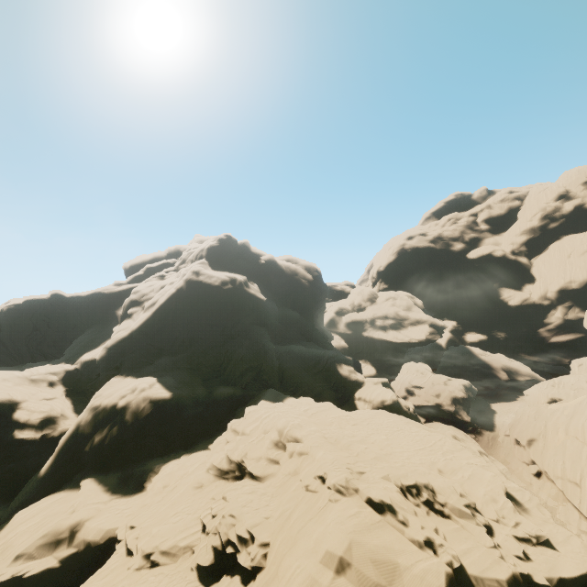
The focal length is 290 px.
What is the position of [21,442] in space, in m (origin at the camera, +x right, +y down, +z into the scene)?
(-26.26, 14.39, 28.34)

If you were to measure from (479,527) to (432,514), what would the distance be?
2.76 meters

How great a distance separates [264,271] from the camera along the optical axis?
6406 centimetres

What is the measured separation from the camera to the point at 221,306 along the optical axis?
4519 cm

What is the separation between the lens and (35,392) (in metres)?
32.6

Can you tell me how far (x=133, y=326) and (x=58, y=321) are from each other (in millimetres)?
21113

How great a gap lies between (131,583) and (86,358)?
31289 mm

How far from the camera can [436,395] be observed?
184 feet

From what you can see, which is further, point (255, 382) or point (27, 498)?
point (255, 382)

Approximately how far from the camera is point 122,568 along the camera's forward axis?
56.8ft

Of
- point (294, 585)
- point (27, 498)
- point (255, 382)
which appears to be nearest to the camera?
point (294, 585)

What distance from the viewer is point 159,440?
3009cm

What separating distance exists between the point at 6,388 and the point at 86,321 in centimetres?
2273

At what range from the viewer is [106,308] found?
50688 mm

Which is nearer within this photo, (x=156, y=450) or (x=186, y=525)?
(x=186, y=525)

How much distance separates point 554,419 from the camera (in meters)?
42.6

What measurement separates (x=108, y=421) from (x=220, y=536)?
1892 centimetres

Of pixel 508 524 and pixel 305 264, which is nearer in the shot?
pixel 508 524

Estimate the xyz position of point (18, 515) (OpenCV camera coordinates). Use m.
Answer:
(-21.88, 17.71, 23.38)

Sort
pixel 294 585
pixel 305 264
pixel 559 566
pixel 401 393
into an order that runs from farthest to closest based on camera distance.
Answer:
pixel 305 264 → pixel 401 393 → pixel 559 566 → pixel 294 585

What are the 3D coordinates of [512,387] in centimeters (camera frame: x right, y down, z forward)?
(5054, 2172, 6781)

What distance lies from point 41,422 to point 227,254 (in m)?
39.2

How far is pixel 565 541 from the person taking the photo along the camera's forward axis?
19.9 meters
